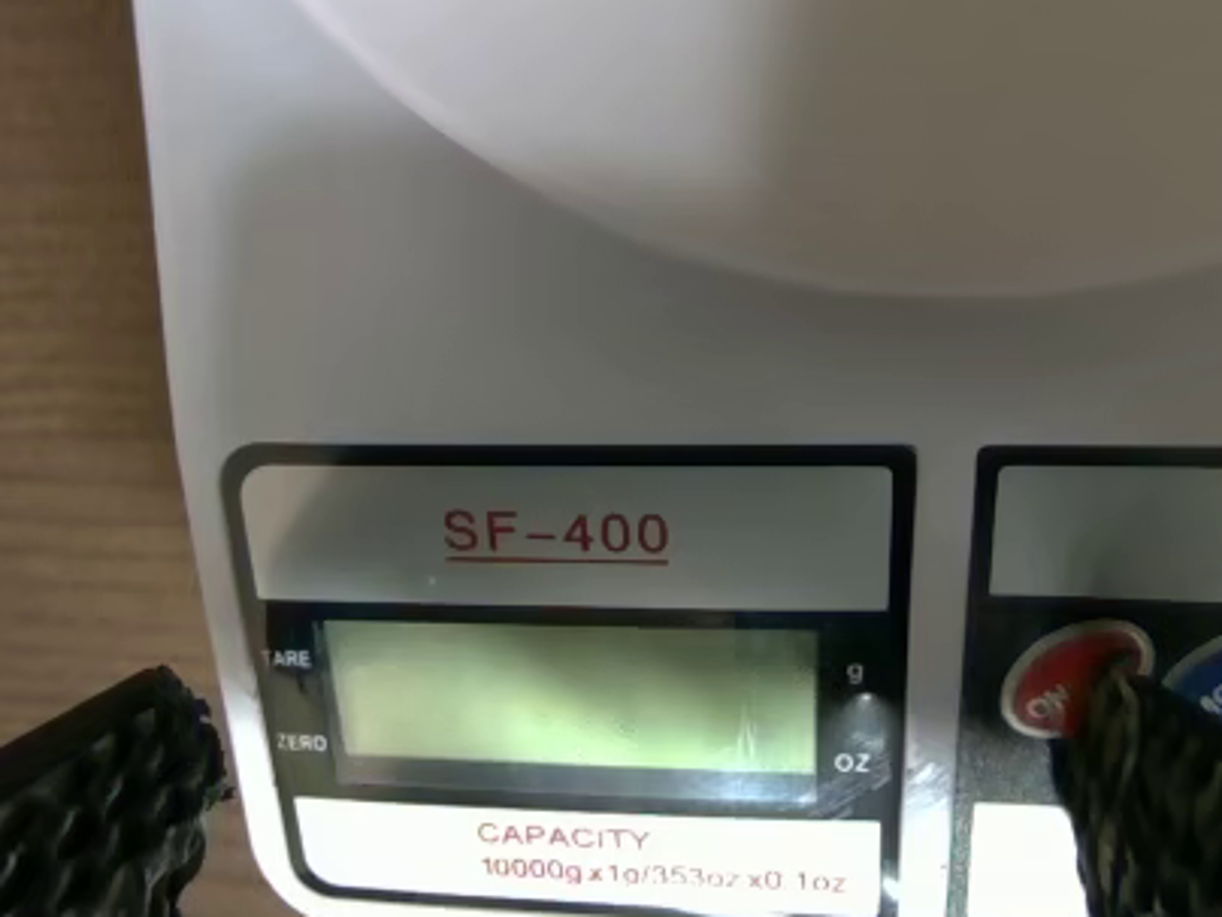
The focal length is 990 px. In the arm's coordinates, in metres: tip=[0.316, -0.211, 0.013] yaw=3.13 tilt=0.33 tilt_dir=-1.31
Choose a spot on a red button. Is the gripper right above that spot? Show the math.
Red button: at (1045, 688)
Where the gripper would land: (643, 714)
Offset right in the image ≈ 0.039 m
Offset up in the image ≈ 0.005 m
Image right, in the arm's axes = (cos(yaw), sin(yaw)) = (cos(3.13), sin(3.13)) = (-1.000, 0.012)
Image up, in the arm's axes = (-sin(yaw), cos(yaw)) = (-0.012, -1.000)
Move = offset right × image right + offset up × image up = 0.039 × (-1.000, 0.012) + 0.005 × (-0.012, -1.000) = (-0.039, -0.005) m
Target = tip + move = (0.316, -0.211) + (-0.039, -0.005) = (0.277, -0.216) m
Length of the move = √((-0.039)² + (-0.005)²) = 0.039 m
Lined up (within 0.02 m)? 0.039 ≥ 0.02, so no
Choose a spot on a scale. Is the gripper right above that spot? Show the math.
Scale: at (669, 594)
Where the gripper would land: (643, 714)
Offset right in the image ≈ 0.003 m
Offset up in the image ≈ 0.013 m
Image right, in the arm's axes = (cos(yaw), sin(yaw)) = (cos(3.13), sin(3.13)) = (-1.000, 0.012)
Image up, in the arm's axes = (-sin(yaw), cos(yaw)) = (-0.012, -1.000)
Move = offset right × image right + offset up × image up = 0.003 × (-1.000, 0.012) + 0.013 × (-0.012, -1.000) = (-0.003, -0.013) m
Target = tip + move = (0.316, -0.211) + (-0.003, -0.013) = (0.313, -0.224) m
Length of the move = √((-0.003)² + (-0.013)²) = 0.013 m
Lined up (within 0.02 m)? 0.013 < 0.02, so yes
